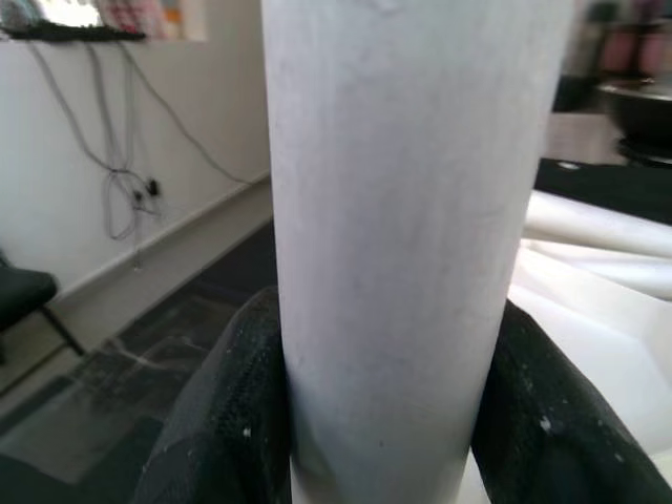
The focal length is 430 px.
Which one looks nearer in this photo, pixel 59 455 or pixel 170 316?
pixel 59 455

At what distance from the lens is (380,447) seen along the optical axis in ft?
0.211

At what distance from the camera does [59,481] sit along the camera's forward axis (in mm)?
222

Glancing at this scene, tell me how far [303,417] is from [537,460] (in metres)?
0.034

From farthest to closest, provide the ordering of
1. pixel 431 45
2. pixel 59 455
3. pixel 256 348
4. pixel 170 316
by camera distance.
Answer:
pixel 170 316
pixel 59 455
pixel 256 348
pixel 431 45

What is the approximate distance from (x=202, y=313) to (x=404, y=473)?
0.981 feet

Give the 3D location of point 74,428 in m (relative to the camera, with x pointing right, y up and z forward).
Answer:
(-0.153, -0.106, 0.248)

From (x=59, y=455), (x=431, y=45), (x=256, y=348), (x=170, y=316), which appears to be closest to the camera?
(x=431, y=45)

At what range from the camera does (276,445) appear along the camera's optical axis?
0.068m

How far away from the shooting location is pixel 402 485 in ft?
0.225

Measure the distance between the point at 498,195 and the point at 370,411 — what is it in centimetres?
3.4

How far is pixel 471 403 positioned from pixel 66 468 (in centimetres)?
24.9

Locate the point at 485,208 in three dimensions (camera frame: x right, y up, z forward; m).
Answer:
(0.018, 0.005, 0.053)

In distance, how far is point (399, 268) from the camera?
0.053 metres

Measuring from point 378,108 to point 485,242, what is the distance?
0.021 meters

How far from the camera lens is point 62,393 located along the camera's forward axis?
10.55 inches

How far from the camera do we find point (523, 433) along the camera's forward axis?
0.200 feet

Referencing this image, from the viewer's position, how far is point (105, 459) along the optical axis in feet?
0.764

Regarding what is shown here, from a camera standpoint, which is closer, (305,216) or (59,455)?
(305,216)

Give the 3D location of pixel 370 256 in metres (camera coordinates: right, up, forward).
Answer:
(0.004, -0.001, 0.053)

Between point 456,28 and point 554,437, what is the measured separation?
53mm

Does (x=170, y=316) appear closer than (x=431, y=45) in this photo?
No

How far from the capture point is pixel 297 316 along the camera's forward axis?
61mm
